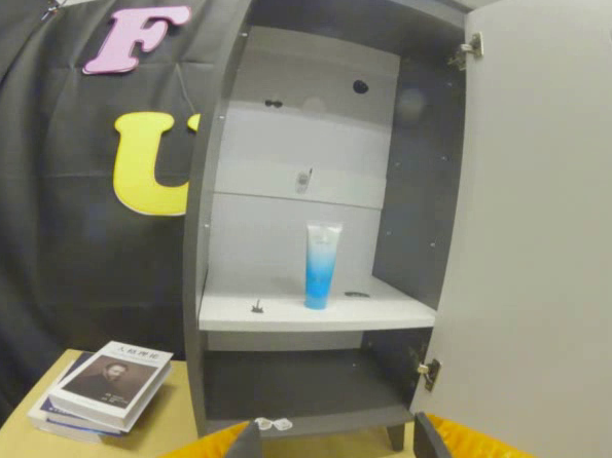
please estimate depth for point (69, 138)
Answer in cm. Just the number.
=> 72.1
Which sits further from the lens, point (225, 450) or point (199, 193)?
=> point (199, 193)
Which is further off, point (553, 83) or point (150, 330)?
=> point (150, 330)
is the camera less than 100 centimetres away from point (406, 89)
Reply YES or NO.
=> YES
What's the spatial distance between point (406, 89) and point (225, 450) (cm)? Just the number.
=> 78.6
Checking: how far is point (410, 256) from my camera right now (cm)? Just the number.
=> 58.9
